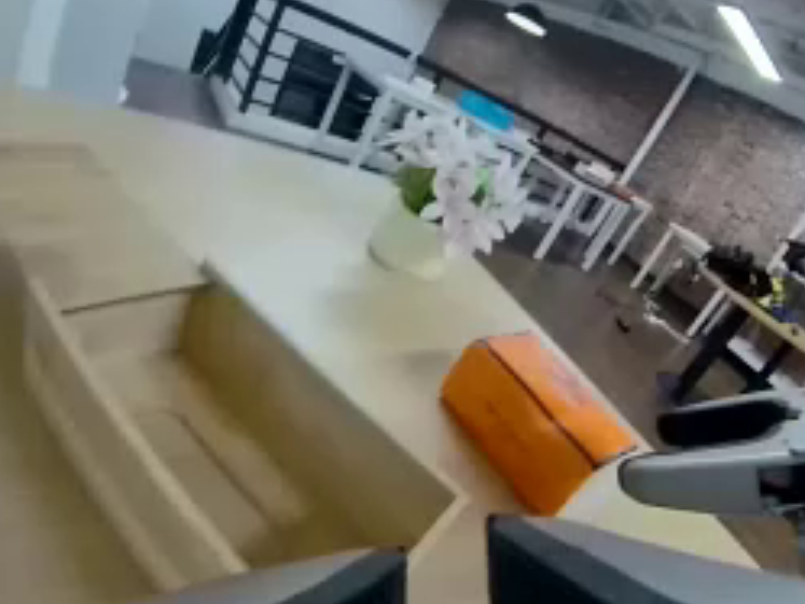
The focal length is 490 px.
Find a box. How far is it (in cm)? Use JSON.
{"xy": [525, 408], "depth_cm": 38.0}
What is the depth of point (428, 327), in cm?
54.2
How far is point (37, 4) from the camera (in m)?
0.709
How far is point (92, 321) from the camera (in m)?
0.234
